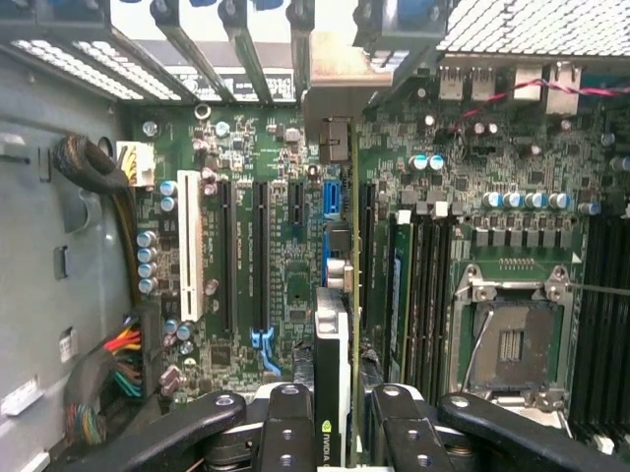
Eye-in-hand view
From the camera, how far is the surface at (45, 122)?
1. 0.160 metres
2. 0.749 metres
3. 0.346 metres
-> 1
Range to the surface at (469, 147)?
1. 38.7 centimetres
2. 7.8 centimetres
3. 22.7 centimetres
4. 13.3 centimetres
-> 3
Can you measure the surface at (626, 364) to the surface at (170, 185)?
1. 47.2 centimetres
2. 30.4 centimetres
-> 2
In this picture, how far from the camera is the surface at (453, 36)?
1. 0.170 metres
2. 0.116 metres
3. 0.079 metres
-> 1
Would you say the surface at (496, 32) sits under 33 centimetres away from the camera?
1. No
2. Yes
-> 2
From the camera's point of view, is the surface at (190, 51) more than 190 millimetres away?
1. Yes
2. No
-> 2
